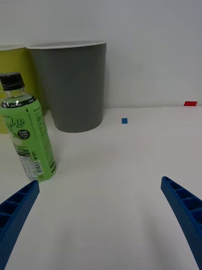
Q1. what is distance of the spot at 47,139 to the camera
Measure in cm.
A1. 31.2 centimetres

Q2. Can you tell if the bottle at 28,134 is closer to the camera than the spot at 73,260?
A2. No

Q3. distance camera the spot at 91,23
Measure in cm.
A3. 48.6 centimetres

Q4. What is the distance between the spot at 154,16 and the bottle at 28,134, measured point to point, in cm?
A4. 47.8 centimetres

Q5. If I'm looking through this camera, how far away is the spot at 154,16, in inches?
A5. 18.4 inches

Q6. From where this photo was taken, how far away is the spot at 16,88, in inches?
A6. 9.7 inches

